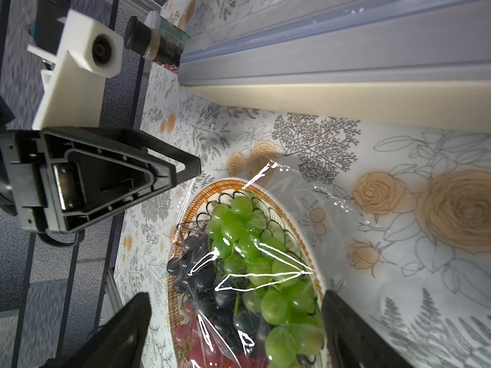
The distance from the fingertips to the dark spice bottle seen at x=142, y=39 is 341 millimetres.
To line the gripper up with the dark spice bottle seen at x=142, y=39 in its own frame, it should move 132 millimetres left and 131 millimetres up.
